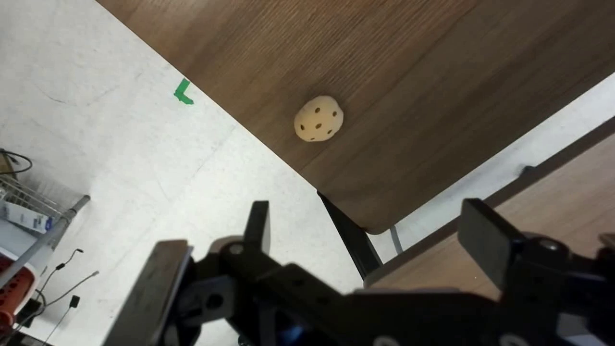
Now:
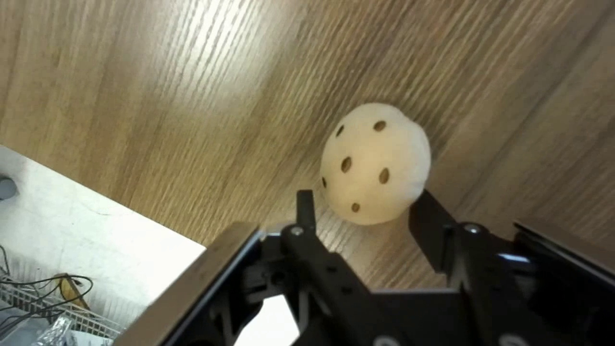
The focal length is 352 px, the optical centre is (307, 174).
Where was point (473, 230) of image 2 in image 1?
on the gripper
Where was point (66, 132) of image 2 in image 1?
[175, 30]
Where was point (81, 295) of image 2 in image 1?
[15, 172]
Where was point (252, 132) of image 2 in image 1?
[277, 58]
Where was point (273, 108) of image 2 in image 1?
[292, 49]
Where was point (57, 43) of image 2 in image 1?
out of view
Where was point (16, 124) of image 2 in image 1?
[145, 18]
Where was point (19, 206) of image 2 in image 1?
out of view
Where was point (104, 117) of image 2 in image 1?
[201, 29]
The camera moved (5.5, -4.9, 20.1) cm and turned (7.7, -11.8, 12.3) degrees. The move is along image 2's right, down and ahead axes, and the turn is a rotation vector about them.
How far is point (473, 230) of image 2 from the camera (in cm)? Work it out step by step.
Match in image 1: it moves with the camera, so can't triangulate
Estimated depth ≈ 12.4 cm
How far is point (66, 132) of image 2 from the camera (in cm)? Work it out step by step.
Match in image 1: (175, 30)
Lens distortion: small
Corrected for the turn = (175, 30) rotated by (-7.7, 11.8, -12.3) degrees = (236, 110)
Parallax in x = 236 − 66 = 170 px
Pixels from centre = 236 − 307 = -71 px
Depth = (focal length × move right − pixels from centre × move ahead) ÷ parallax = (352 × 5.5 − (-71) × 20.1) ÷ 170 = (1936 − (-1427.1)) ÷ 170 = 3363.1 ÷ 170 = 19.8 cm
